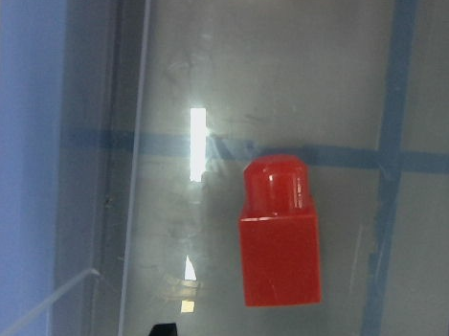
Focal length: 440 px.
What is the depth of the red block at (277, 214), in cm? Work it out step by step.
Real size ≈ 5.9 cm
Opposite edges: (273, 155), (284, 306)
Apparent size = √((284 - 273)² + (306 - 155)²) = 151 px
Depth = focal length · real size / apparent size = 440 · 5.9 / 151 = 17.2 cm
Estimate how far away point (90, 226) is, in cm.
19.8
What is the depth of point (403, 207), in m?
0.20
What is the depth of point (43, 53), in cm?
14.6
